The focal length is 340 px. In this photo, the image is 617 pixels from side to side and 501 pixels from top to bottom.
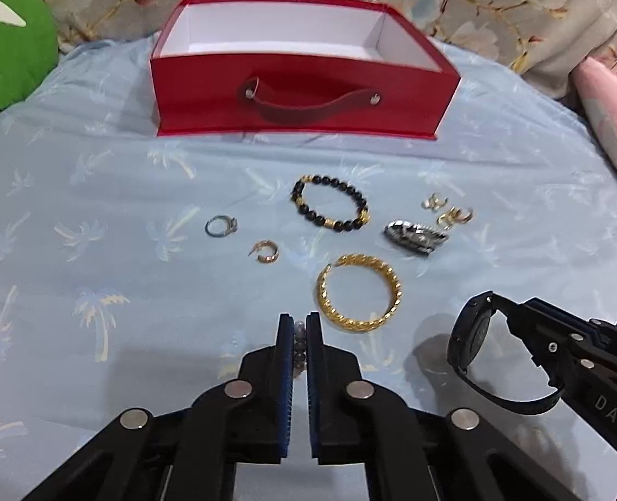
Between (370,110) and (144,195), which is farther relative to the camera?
(370,110)

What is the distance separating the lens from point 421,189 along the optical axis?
31.7 cm

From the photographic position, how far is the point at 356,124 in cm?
35.6

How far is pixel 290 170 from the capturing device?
0.30m

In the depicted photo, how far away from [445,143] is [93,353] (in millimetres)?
423

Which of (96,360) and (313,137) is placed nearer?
(96,360)

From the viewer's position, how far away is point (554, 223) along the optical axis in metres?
0.33

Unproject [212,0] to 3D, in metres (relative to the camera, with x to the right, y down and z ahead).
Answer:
(-0.141, -0.371, 0.390)

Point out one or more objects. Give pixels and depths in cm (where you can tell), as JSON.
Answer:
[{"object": "gold bangle", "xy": [358, 299]}, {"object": "gold hoop earring", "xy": [265, 252]}, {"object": "silver ring", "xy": [221, 225]}, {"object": "open red box", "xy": [299, 103]}, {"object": "black bead bracelet", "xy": [330, 209]}, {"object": "black watch", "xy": [476, 335], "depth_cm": 17.8}]

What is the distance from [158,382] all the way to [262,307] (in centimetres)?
8.2

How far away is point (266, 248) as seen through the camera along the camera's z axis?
9.68 inches

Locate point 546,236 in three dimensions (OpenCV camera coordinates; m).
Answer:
(0.261, -0.012, 0.307)

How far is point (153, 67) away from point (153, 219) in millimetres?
146

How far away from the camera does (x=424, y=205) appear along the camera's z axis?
30.2 centimetres

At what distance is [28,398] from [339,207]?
276 mm

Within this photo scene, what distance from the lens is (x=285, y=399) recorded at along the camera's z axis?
7.3 cm

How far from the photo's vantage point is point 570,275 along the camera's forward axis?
0.28 meters

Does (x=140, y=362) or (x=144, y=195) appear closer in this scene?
(x=140, y=362)
